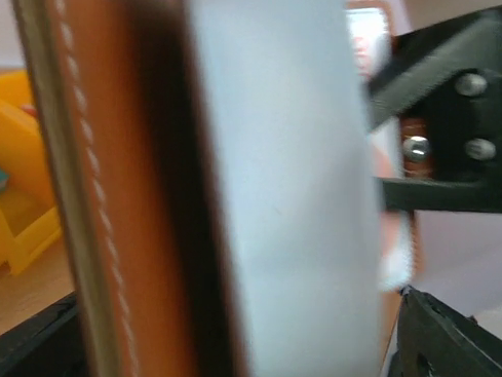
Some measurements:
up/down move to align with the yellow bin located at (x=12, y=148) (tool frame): 91 millimetres down
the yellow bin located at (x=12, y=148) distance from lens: 424 millimetres
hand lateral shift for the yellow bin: 256 millimetres left
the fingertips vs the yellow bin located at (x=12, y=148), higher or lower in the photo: lower
